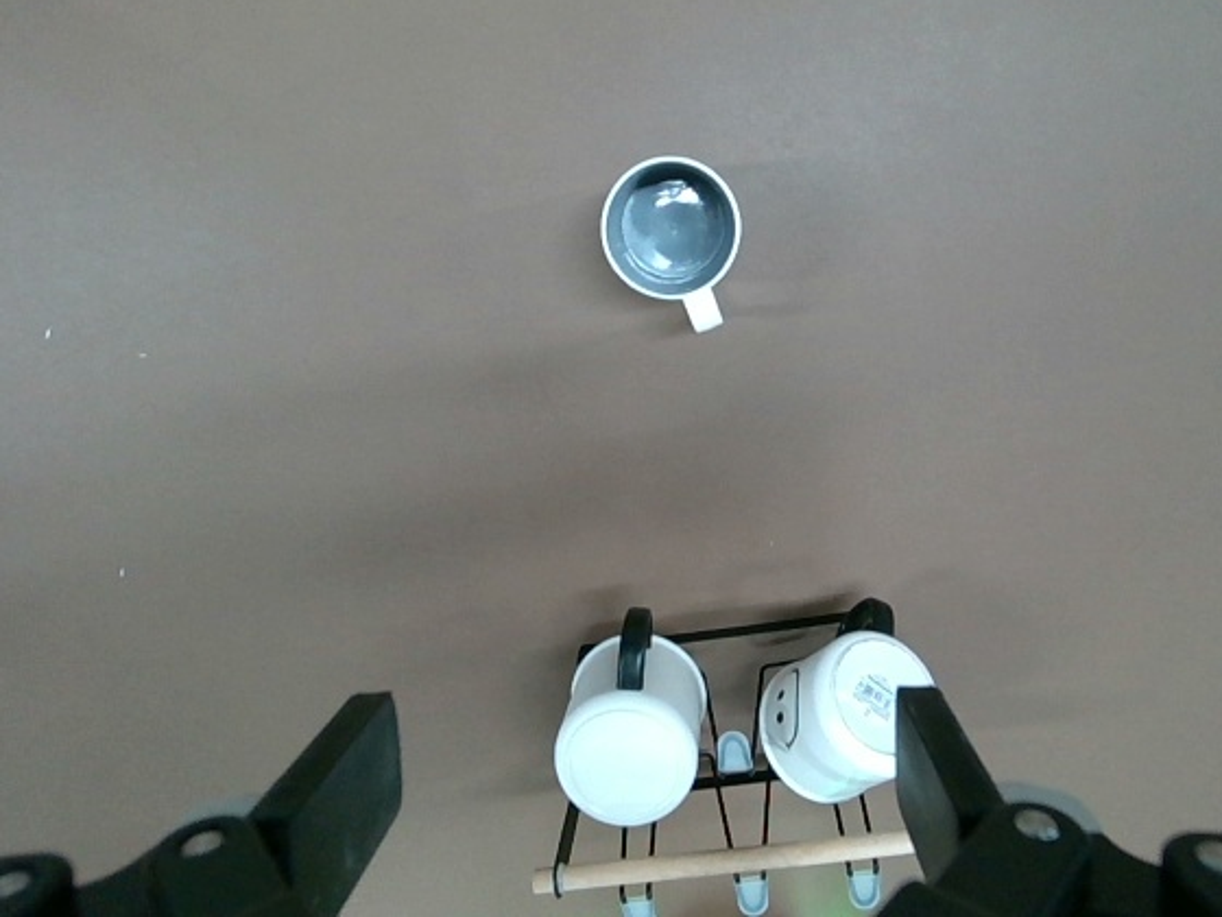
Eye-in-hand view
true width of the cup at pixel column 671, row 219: 8.7 centimeters
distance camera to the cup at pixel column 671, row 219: 56.9 centimeters
